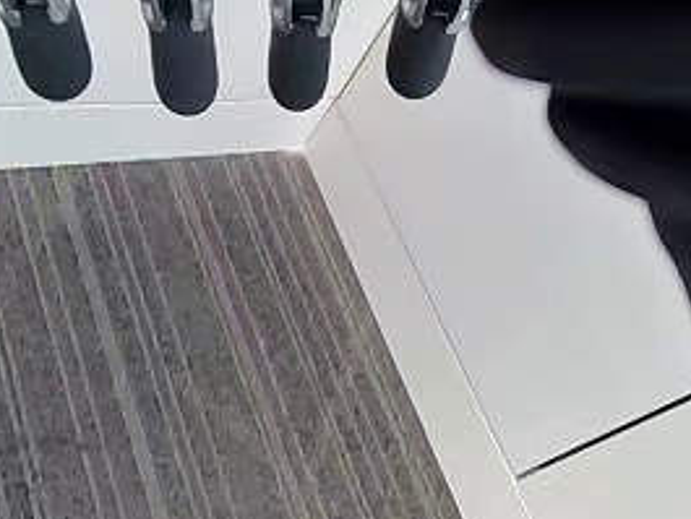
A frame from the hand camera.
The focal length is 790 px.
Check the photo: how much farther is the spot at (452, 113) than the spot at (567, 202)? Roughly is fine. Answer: The distance from the camera to the spot at (452, 113) minus the distance to the spot at (567, 202) comes out to 106 mm.
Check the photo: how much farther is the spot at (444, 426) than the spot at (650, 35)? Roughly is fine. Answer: The distance from the camera to the spot at (444, 426) minus the distance to the spot at (650, 35) comes out to 738 mm.
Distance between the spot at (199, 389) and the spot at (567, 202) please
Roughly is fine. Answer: The segment joining the spot at (199, 389) and the spot at (567, 202) has a length of 368 mm.
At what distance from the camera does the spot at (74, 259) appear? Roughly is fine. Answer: Seen from the camera, the spot at (74, 259) lies at a depth of 744 mm.
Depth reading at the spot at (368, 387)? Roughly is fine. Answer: From the lens, the spot at (368, 387) is about 817 mm away.
